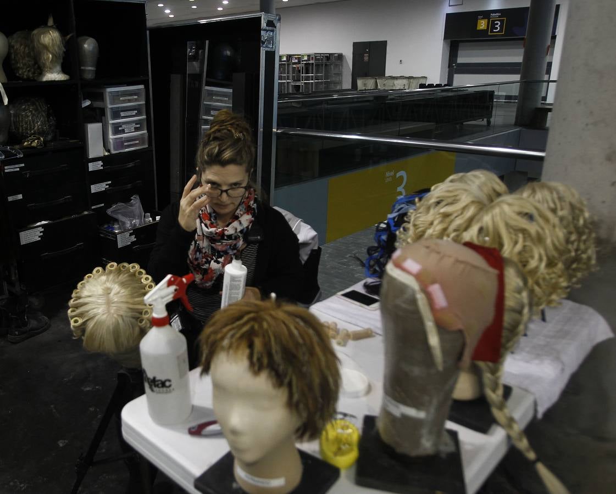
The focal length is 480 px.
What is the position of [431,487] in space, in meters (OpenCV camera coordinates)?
(0.18, 0.36, 0.72)

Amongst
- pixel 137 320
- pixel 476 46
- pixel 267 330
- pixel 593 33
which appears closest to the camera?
pixel 267 330

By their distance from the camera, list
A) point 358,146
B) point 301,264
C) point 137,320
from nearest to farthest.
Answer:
point 137,320 < point 301,264 < point 358,146

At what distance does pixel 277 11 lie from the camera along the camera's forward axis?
14.3 m

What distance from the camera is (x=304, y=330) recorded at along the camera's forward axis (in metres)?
0.64

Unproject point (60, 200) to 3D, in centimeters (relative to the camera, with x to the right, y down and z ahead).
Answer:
(-154, -29, 299)

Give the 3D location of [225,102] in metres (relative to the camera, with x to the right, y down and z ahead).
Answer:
(-0.53, -0.92, 3.06)

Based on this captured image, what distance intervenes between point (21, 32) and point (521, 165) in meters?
2.83

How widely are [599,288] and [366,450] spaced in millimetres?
889

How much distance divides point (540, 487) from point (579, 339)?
1.51 feet

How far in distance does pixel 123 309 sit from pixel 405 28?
42.4 feet

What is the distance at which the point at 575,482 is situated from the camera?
0.99 metres

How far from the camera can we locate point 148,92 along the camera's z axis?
332 cm

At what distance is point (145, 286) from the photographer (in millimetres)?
1092

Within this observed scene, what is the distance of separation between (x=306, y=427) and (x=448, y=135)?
192 inches

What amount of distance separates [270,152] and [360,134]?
568 mm

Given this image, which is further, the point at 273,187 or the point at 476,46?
the point at 476,46

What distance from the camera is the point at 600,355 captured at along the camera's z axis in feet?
4.10

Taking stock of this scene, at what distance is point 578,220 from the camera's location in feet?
3.57

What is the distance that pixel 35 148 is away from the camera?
2.82m

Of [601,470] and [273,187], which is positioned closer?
[601,470]

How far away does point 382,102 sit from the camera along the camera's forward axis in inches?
163

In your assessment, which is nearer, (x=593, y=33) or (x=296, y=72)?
(x=593, y=33)
